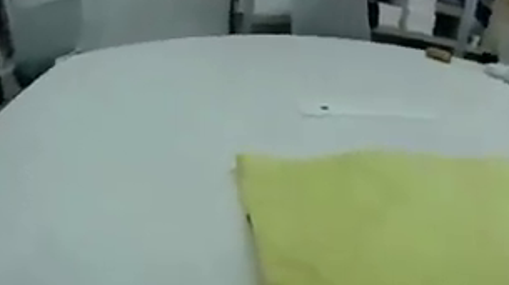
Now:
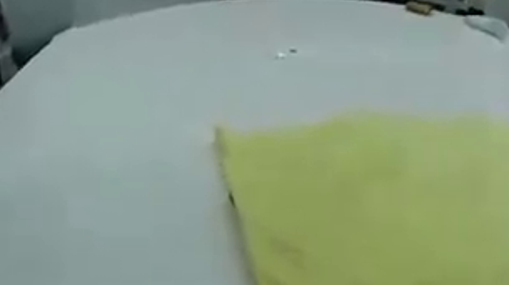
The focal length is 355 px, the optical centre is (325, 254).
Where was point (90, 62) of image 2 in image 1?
[89, 98]
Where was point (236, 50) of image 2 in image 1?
[256, 100]
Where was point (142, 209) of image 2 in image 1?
out of view
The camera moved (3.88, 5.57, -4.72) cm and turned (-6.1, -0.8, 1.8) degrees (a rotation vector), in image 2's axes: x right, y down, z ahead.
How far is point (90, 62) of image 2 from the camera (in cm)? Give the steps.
In image 1: (89, 98)
Lens distortion: too large to triangulate
Depth ≈ 39.6 cm
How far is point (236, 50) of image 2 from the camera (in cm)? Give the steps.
In image 1: (256, 100)
Lens distortion: too large to triangulate
Depth ≈ 40.8 cm
